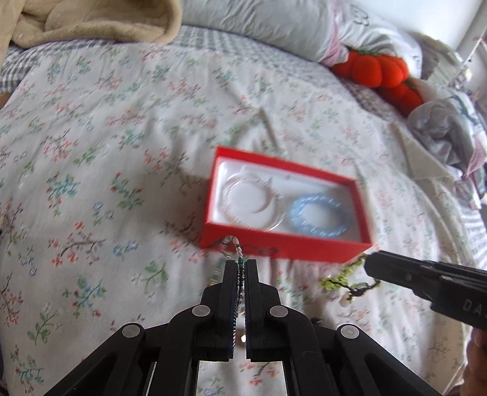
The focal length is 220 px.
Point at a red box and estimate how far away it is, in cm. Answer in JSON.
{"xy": [257, 242], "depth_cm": 20.5}
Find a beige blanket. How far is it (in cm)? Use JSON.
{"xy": [152, 28], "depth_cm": 34.2}
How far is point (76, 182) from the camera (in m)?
0.200
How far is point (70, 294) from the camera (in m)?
0.143
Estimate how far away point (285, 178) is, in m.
0.254
